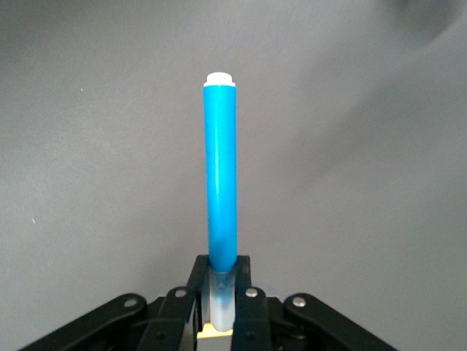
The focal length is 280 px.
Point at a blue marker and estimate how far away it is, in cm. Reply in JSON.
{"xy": [220, 87], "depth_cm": 12.1}
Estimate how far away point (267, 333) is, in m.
0.089
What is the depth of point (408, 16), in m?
0.315
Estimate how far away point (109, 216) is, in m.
0.341
